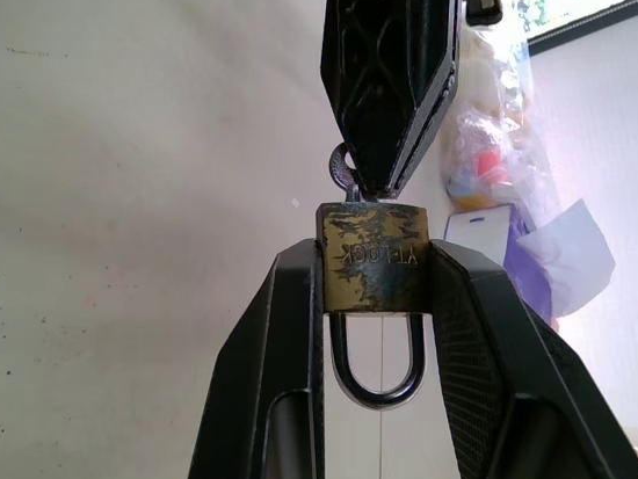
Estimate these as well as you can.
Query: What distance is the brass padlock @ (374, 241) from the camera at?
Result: roughly 9.5 centimetres
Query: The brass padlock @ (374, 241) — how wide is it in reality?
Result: roughly 2.1 centimetres
